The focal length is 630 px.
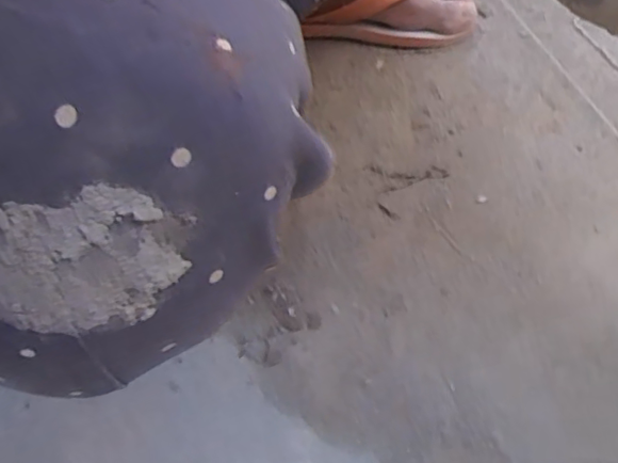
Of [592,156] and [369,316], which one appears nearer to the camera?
[369,316]

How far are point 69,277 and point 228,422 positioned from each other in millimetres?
313

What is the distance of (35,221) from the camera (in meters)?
0.122

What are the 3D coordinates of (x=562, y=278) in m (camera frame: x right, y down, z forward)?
(0.191, 0.036, 0.456)

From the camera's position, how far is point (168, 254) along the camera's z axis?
13.5 cm

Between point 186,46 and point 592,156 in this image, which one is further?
point 592,156

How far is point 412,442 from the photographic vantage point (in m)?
0.400

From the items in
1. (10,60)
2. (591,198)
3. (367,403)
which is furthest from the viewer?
(591,198)

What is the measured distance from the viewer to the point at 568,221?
488mm

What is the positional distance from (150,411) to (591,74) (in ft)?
1.581

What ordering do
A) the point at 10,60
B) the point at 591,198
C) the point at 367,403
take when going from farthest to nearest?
the point at 591,198 > the point at 367,403 > the point at 10,60

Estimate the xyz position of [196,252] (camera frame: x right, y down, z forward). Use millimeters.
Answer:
(-24, 5, 139)

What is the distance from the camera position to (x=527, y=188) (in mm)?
509

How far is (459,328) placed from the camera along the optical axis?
43.9cm

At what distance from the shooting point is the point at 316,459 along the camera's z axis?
1.313 feet

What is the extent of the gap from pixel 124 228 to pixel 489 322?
0.358 m

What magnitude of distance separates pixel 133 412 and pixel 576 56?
49.7 centimetres

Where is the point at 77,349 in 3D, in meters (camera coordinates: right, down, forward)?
(-0.049, 0.025, 0.138)

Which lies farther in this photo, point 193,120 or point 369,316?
point 369,316

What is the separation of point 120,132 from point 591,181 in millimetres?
470

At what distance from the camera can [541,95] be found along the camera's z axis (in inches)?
22.17

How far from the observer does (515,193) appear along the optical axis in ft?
1.664

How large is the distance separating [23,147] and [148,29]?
0.031 meters
